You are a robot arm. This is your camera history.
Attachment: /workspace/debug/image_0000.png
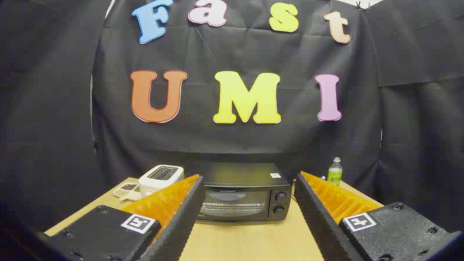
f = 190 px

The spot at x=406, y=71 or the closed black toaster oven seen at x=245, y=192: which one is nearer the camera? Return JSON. {"value": "closed black toaster oven seen at x=245, y=192"}
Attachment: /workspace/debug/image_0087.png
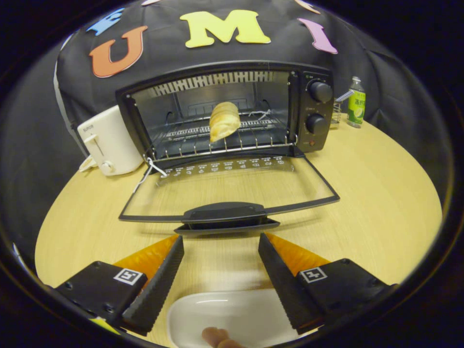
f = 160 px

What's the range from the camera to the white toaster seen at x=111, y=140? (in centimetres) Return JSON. {"value_cm": 23.1}
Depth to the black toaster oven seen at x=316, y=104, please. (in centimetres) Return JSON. {"value_cm": 19.6}
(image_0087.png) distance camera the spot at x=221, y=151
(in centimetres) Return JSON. {"value_cm": 26.4}
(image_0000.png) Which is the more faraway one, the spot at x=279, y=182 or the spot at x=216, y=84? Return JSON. {"value": "spot at x=216, y=84"}
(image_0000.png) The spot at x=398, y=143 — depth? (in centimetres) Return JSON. {"value_cm": 83.5}
